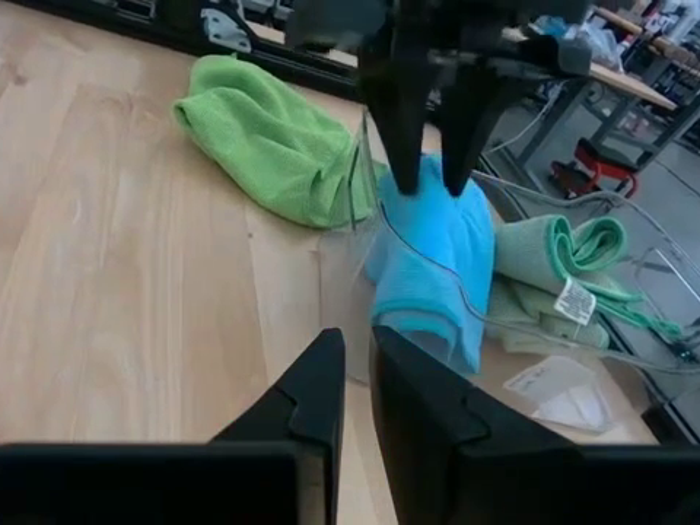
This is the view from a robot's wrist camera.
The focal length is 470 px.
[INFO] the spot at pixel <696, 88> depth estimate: 333.8 cm
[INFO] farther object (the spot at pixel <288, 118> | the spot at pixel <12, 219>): The spot at pixel <288, 118>
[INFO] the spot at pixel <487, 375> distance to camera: 34.4 cm
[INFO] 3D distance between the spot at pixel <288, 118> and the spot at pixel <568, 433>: 34.6 cm
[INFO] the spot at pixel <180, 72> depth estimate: 48.6 cm
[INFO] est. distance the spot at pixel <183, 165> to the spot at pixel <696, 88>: 398.6 cm
